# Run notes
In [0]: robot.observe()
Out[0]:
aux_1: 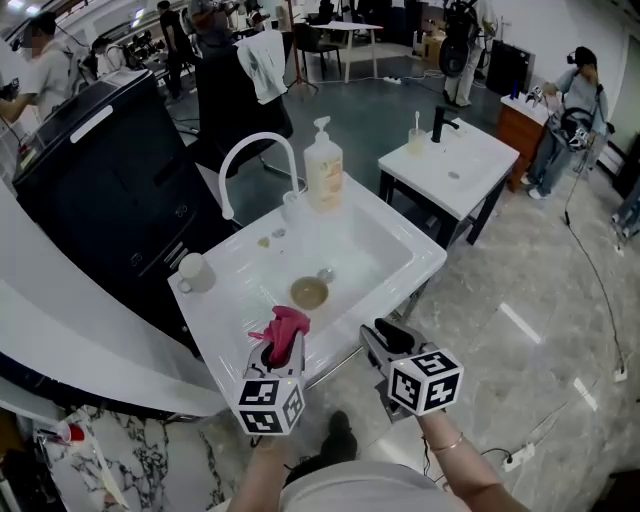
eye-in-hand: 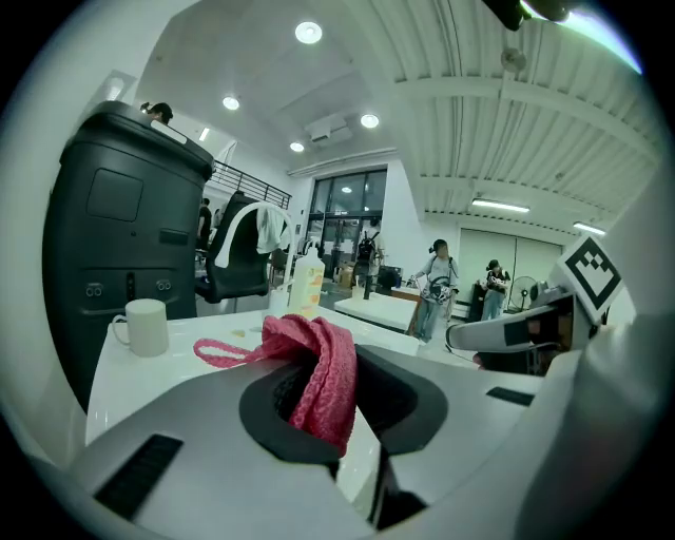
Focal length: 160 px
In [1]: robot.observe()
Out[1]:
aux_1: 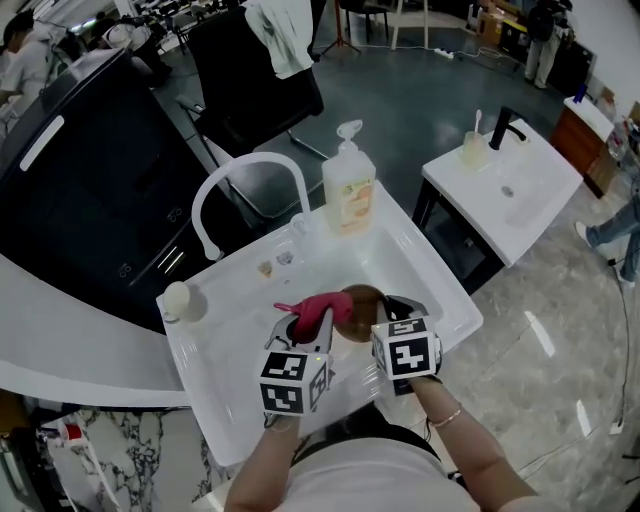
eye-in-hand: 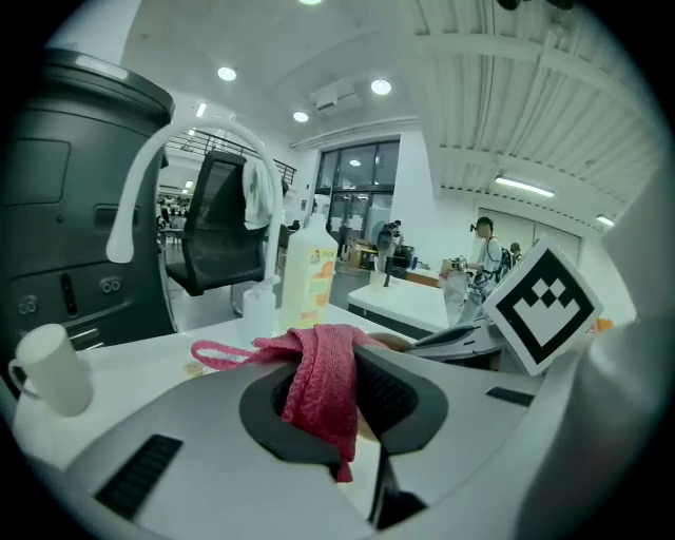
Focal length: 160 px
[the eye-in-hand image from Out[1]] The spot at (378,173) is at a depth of 16 feet.
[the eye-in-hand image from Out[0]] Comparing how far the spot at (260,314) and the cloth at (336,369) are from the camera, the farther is the spot at (260,314).
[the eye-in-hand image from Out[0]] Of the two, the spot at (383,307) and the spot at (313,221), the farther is the spot at (313,221).
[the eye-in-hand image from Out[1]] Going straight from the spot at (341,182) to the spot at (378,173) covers 5 feet.
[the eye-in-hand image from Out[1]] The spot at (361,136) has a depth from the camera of 15 feet.
